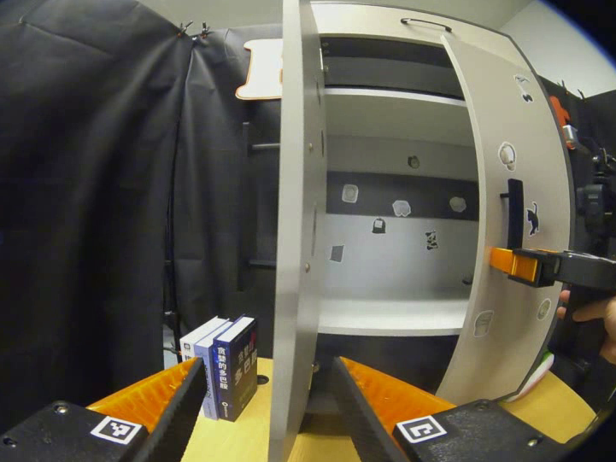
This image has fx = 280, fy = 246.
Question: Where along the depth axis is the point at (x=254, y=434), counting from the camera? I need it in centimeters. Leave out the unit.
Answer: 43.1

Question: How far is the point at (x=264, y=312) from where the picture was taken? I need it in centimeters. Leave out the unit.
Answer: 79.8

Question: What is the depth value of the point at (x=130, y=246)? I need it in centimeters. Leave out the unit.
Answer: 58.0

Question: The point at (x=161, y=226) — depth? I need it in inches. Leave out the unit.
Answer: 26.2

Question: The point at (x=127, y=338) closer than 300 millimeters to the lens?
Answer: no

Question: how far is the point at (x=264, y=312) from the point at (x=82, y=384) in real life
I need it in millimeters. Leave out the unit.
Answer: 593

